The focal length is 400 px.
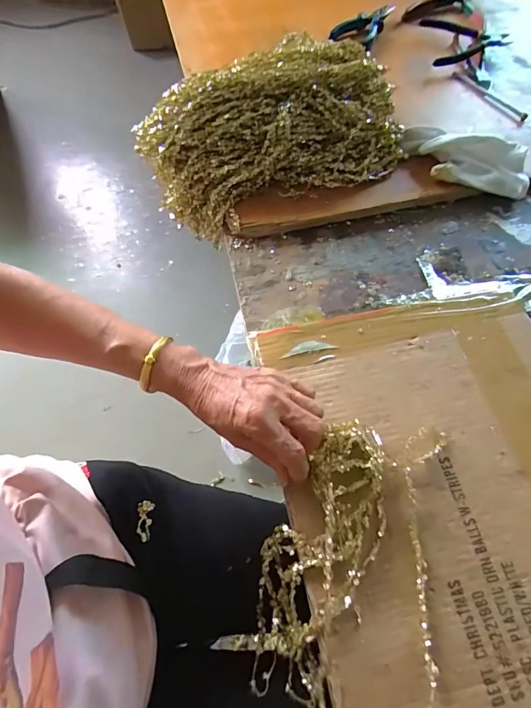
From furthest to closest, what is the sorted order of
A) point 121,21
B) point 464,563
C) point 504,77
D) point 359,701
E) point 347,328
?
point 121,21
point 504,77
point 347,328
point 464,563
point 359,701

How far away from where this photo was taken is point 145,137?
494 millimetres

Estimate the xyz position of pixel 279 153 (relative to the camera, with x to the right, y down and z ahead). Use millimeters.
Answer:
(17, -241, 476)

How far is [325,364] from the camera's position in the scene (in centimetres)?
40.3

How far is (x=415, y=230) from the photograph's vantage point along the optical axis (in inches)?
19.29

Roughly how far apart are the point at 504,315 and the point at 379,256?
0.149 m

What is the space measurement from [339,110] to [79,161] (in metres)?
1.262

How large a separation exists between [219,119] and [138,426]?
767mm

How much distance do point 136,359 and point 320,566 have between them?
8.83 inches

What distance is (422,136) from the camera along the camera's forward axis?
0.509 metres

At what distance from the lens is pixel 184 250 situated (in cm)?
120.0

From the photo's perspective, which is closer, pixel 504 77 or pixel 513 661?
pixel 513 661

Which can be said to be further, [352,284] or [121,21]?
[121,21]

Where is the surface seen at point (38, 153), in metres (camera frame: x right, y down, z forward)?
(-0.810, -0.715, 1.415)

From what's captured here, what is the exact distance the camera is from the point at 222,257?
114.7 cm

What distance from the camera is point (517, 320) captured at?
0.421 m

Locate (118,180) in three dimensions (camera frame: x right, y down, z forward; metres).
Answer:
(-0.523, -0.618, 1.408)

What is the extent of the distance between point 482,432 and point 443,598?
0.481ft

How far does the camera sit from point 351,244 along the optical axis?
479 mm

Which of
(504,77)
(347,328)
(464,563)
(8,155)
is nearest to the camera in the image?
(464,563)

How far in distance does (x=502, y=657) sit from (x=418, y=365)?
24.0 centimetres

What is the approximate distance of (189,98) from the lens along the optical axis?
457mm

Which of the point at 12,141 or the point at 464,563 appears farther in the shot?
the point at 12,141
